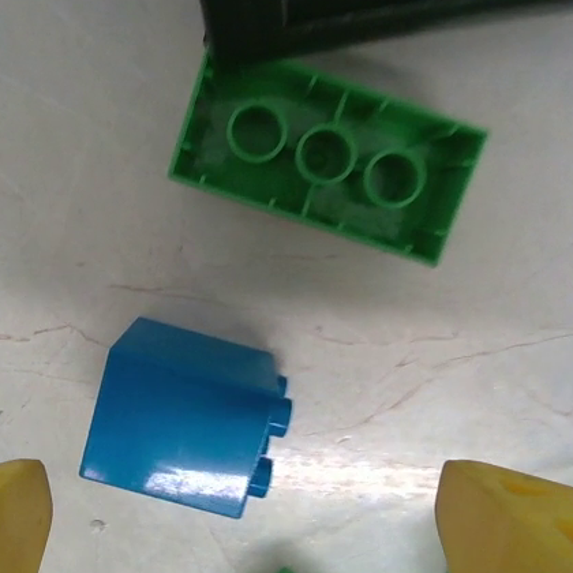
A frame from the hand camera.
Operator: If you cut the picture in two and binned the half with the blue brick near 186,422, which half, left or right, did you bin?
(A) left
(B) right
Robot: (A)
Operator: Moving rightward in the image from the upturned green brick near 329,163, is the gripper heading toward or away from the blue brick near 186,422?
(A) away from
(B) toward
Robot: (A)
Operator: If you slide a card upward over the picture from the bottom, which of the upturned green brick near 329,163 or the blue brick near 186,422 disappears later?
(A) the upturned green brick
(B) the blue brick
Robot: (A)
